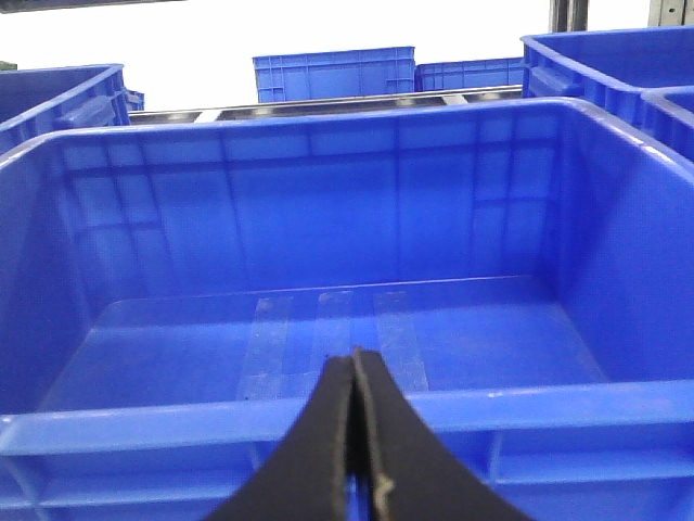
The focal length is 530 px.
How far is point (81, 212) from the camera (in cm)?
44.7
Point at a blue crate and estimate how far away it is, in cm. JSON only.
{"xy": [370, 71], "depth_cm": 145.2}
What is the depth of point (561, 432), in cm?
15.3
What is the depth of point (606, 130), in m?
0.358
